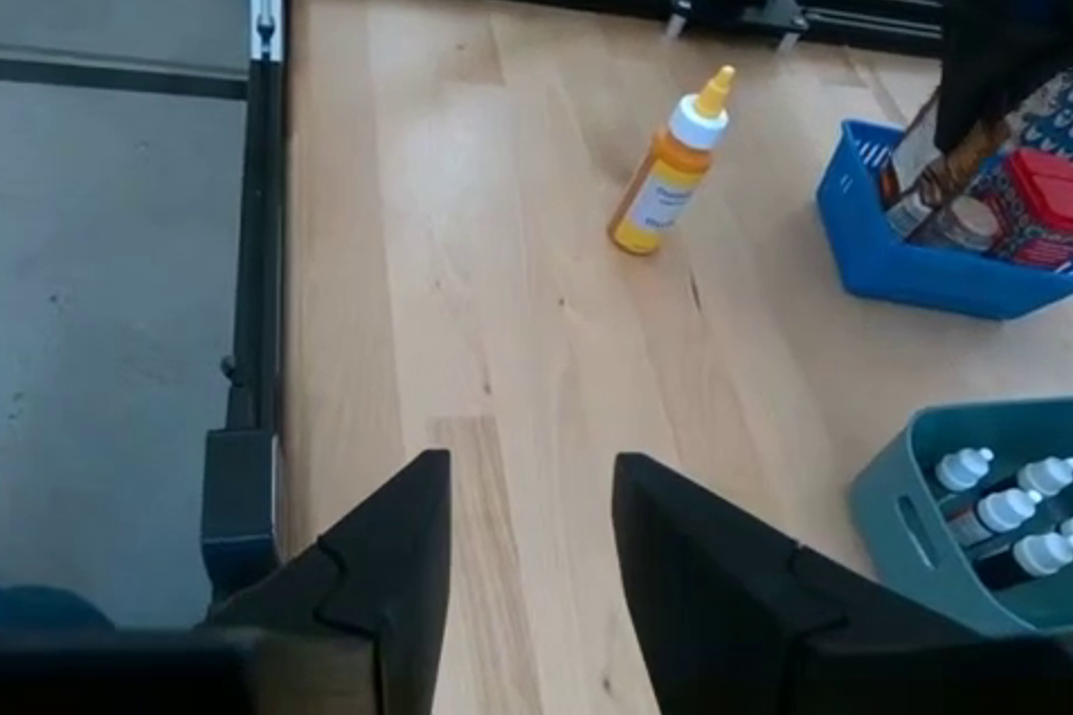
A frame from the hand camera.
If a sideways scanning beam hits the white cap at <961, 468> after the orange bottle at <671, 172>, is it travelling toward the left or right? Right
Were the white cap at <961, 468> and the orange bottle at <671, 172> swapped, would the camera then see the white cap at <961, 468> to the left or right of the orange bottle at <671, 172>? Left
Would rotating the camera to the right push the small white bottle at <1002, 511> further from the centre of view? No
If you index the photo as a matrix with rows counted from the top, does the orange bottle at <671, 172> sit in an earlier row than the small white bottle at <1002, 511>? Yes
